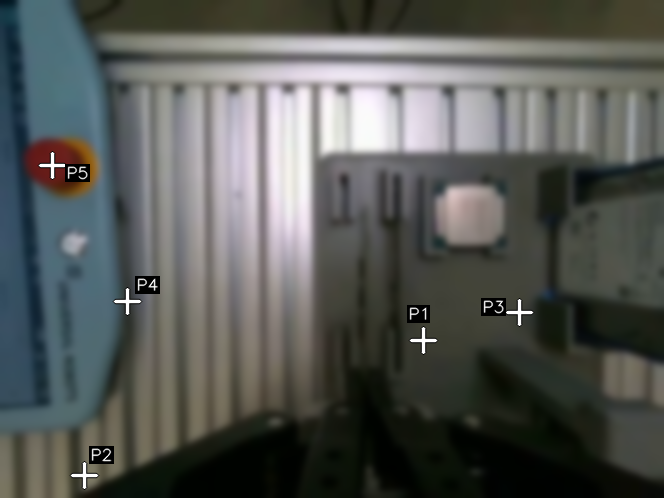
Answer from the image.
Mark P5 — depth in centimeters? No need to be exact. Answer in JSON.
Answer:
{"result_cm": 24}
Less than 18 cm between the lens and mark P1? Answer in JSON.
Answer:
{"result": false}
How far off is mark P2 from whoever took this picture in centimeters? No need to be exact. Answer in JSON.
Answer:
{"result_cm": 30}
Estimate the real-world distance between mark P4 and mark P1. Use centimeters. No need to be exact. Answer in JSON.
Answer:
{"result_cm": 22}
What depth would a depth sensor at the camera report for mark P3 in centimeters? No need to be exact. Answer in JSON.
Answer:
{"result_cm": 30}
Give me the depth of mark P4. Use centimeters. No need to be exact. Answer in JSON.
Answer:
{"result_cm": 30}
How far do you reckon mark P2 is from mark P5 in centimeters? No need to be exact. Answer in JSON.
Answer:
{"result_cm": 22}
